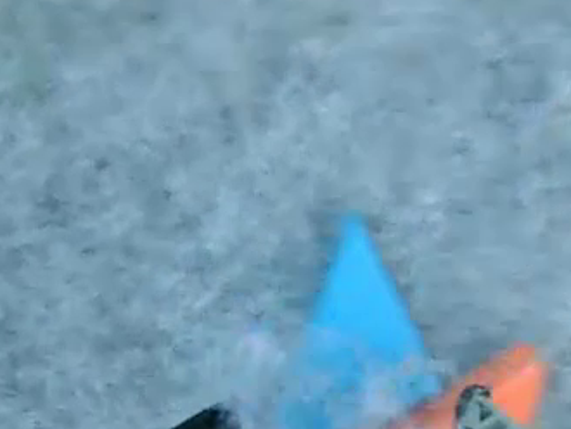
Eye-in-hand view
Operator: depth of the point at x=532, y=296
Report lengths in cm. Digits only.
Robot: 13.5
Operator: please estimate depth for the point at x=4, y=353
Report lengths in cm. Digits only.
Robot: 14.0
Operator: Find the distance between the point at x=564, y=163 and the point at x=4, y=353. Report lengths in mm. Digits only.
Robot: 102
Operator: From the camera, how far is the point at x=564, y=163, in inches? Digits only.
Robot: 5.0
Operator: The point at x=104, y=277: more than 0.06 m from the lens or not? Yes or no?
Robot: Yes.
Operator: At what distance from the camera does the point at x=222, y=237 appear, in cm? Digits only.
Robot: 13.3
